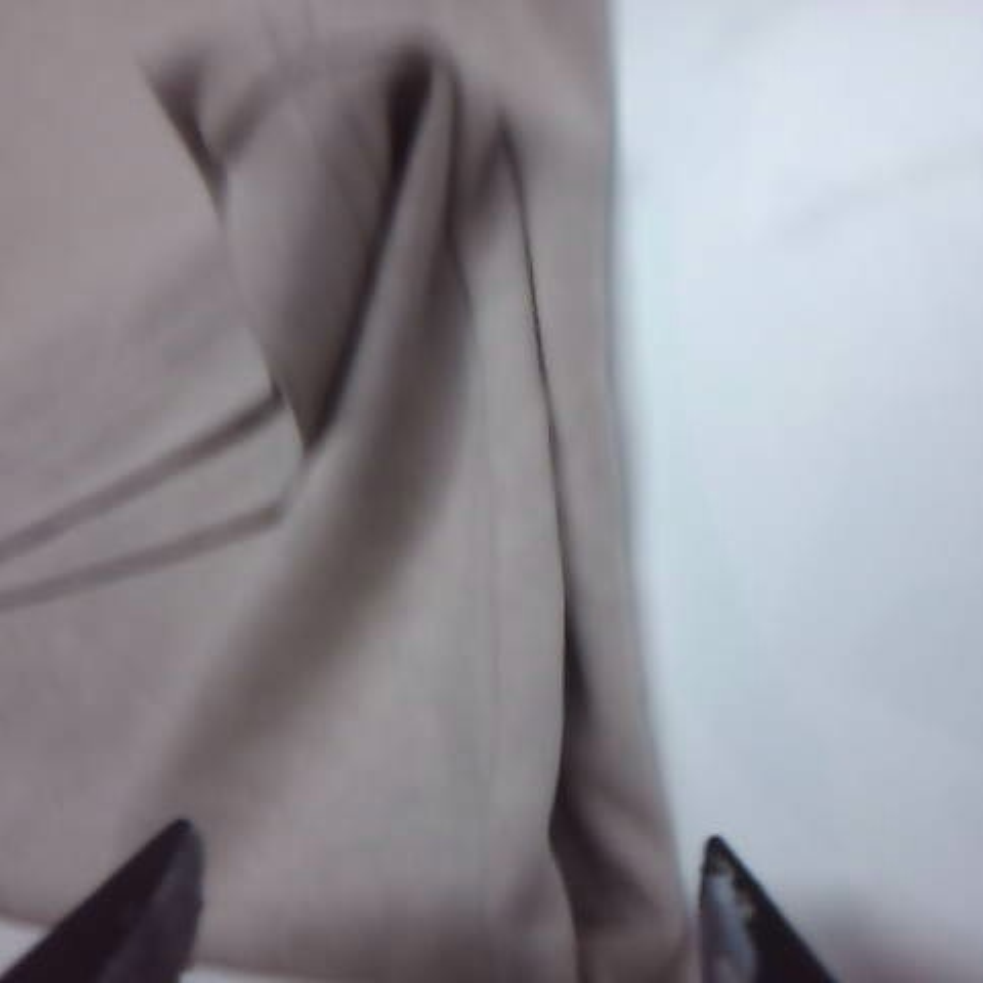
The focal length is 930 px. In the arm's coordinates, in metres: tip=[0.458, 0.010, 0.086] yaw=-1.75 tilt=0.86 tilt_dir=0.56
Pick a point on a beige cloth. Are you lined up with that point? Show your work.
Beige cloth: at (287, 592)
Going straight down, the gripper lands at: (675, 767)
Error right in the image ≈ -0.080 m
Error up in the image ≈ 0.020 m
Image right, in the arm's axes = (cos(yaw), sin(yaw)) = (cos(-1.75), sin(-1.75)) = (-0.178, -0.984)
Image up, in the arm's axes = (-sin(yaw), cos(yaw)) = (0.984, -0.178)
Move = error right * image right + error up * image up = -0.080 * (-0.178, -0.984) + 0.020 * (0.984, -0.178) = (0.034, 0.075) m
Target = tip + move = (0.458, 0.010) + (0.034, 0.075) = (0.492, 0.085) m
Length of the move = sqrt(0.034^2 + 0.075^2) = 0.082 m
Lined up (within 0.02 m)? 0.082 >= 0.02, so no
